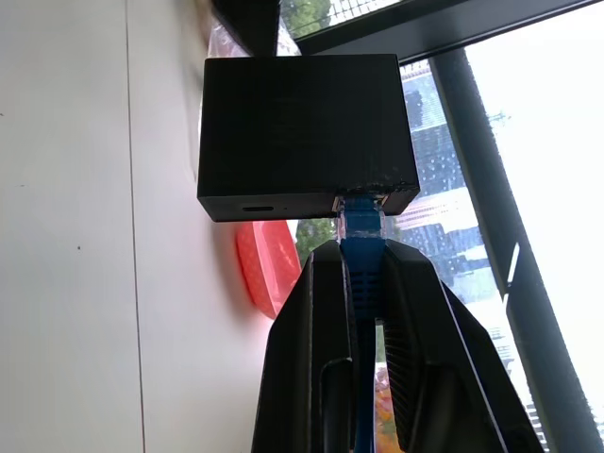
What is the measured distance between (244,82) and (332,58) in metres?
0.03

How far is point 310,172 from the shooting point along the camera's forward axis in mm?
98

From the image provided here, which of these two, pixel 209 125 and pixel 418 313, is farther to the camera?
pixel 209 125

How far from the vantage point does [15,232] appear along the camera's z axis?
183 millimetres

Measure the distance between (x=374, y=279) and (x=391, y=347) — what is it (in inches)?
0.64

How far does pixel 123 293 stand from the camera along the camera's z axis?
0.25m

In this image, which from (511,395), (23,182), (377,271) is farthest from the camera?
(23,182)

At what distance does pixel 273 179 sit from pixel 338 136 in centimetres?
2.1

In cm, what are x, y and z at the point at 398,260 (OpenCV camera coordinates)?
(2.2, 0.7, 8.0)

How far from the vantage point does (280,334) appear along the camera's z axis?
6.7cm

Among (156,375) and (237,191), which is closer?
(237,191)

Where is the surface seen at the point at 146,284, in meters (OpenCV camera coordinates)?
(-0.111, 0.043, 0.274)

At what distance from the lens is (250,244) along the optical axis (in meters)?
0.43

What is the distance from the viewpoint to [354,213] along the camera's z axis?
0.311 feet

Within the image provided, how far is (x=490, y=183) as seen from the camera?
2.824 ft

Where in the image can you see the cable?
(360, 232)

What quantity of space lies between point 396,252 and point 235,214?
0.05 metres

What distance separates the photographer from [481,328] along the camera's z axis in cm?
6.8
